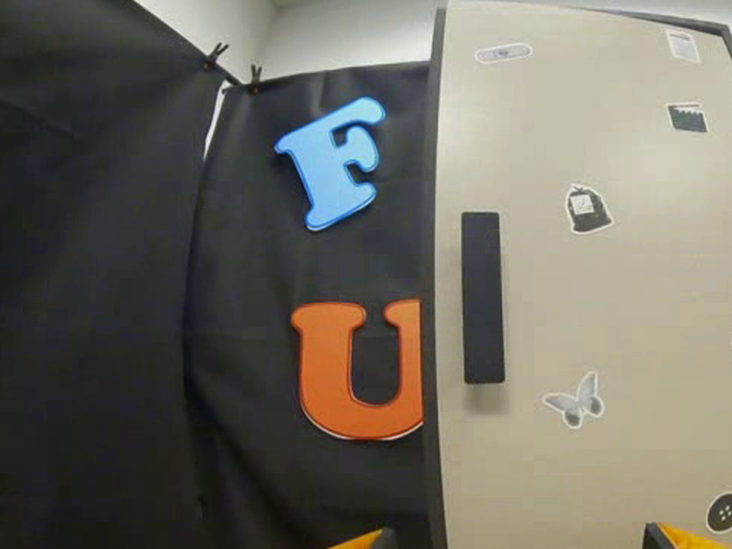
How far would I have to move to get from the spot at (410, 542) to the spot at (285, 525) in a straight line, in mm?
265
Does the spot at (408, 510) appear closer to the camera than the spot at (603, 73) in this picture? Yes or no?
No
The spot at (603, 73) is how far from the spot at (408, 510), in mm?
810
Tell me the depth offset from the spot at (586, 221) to the spot at (285, 525). Give it in mm.
512
Which is the more distant of the spot at (410, 542) and the spot at (355, 276)?
spot at (355, 276)
How far is the spot at (636, 3) from me, looking through this camera, in mm?
1234
